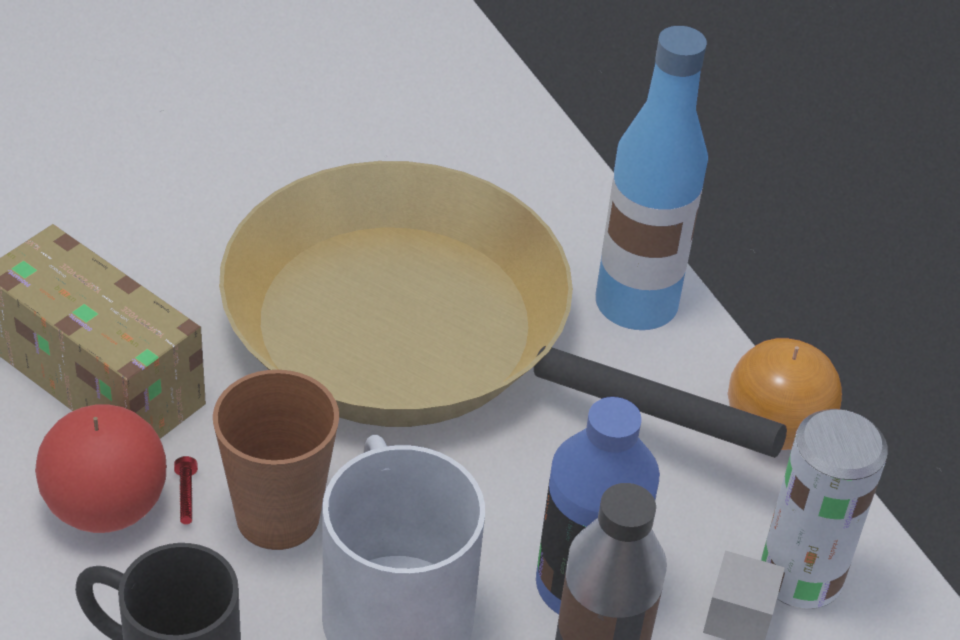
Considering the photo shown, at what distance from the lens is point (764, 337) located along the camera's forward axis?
217.9 cm

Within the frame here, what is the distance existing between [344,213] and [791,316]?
96.1cm

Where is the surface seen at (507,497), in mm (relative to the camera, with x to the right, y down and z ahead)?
(18, 114, 1214)

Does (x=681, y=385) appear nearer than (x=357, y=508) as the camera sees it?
No

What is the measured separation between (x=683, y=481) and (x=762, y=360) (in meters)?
0.09

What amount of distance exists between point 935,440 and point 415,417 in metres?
1.02

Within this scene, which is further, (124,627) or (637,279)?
(637,279)

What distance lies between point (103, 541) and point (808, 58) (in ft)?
5.30

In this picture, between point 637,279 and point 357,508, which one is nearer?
point 357,508

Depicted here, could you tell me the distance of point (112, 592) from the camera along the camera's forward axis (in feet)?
3.75

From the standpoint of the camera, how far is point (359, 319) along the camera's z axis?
1310 mm

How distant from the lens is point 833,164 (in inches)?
94.56

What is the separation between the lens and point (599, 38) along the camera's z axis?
2.55 meters

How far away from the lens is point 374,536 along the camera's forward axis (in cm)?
115.1

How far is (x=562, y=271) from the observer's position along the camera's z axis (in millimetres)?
1303

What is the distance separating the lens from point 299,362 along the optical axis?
1.28m

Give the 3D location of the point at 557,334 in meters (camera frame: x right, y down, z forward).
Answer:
(0.052, 0.010, 1.255)
